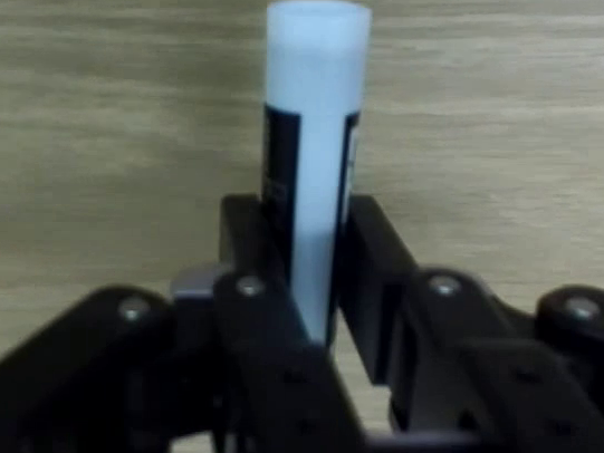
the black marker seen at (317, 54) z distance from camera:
15 cm
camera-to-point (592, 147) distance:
21 cm
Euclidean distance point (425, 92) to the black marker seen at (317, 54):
6 cm
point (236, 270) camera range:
13 cm
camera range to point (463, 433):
11 cm
